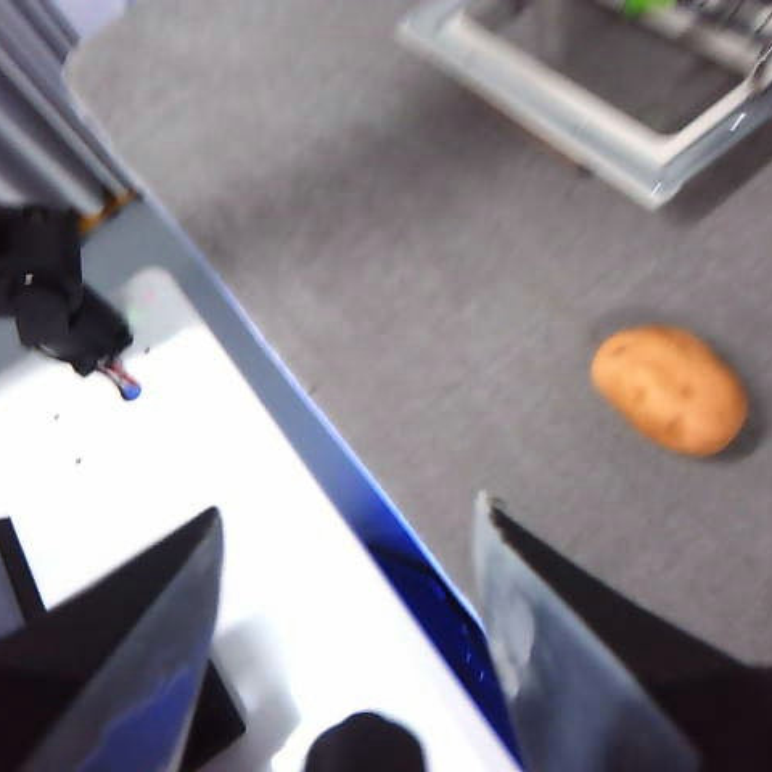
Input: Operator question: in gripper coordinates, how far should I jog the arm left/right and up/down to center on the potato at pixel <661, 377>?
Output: Right by 17.5cm and down by 7.4cm
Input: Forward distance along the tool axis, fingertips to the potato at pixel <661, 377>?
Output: 27.1cm
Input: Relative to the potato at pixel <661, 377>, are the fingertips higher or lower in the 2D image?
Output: Lower
